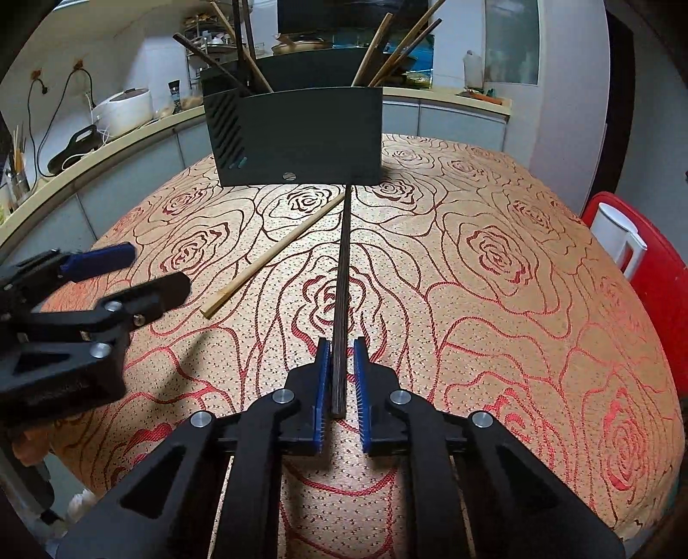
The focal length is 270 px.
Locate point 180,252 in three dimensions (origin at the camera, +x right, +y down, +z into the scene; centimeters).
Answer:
(-14.3, -2.6, 20.4)

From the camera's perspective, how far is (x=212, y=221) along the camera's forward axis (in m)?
0.241

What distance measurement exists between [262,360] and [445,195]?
254 millimetres

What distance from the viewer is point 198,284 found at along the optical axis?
0.173 meters

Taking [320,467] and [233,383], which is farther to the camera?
[233,383]

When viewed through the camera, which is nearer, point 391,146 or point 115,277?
point 115,277

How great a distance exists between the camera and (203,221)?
0.245 m

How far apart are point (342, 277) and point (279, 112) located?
0.662 ft

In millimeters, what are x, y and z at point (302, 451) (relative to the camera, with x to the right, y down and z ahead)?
(-11, 49, 65)

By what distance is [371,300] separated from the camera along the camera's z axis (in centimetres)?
15.9

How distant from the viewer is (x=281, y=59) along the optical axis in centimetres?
22.3

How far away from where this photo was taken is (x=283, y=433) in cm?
6.6

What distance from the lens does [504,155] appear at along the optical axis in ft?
1.482

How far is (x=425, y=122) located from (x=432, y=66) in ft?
2.156

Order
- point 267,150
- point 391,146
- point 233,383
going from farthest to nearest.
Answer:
point 391,146
point 267,150
point 233,383

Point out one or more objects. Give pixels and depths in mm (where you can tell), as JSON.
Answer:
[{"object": "dark green utensil holder", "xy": [296, 137], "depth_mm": 256}, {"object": "kitchen counter", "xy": [109, 148]}, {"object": "dark chopstick", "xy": [342, 275], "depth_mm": 173}, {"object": "light wooden chopstick", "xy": [270, 253], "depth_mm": 193}, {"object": "white jug", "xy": [619, 241]}]

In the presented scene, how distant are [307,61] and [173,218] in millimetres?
240

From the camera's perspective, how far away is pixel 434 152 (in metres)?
0.409
